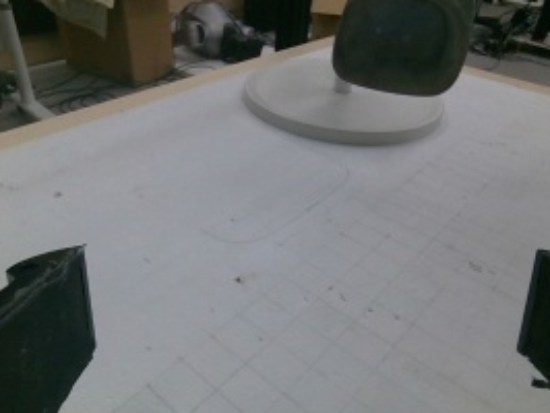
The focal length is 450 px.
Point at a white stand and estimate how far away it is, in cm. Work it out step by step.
Location: (298, 98)
Edge pixels: (250, 76), (425, 135)
Span in pixels = sqrt((425 - 250)^2 + (135 - 76)^2) = 185 px
Physical span: about 19.6 cm
Depth = focal length * physical span / span in pixels = 450 * 19.6 / 185 = 47.7 cm
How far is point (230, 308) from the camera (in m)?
0.241
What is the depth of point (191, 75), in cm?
226.0
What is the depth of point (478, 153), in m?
0.401
